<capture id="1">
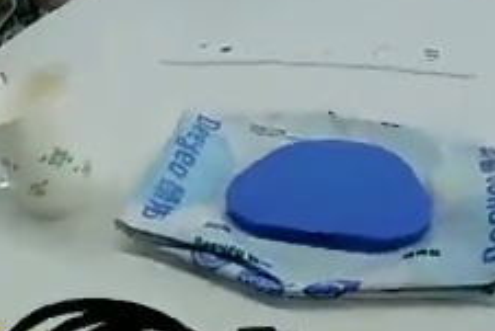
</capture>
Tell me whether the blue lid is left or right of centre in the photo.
right
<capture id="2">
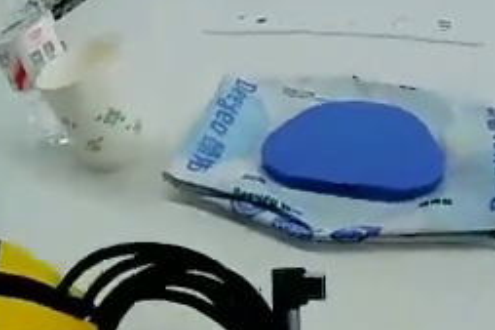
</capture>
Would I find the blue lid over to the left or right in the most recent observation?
right
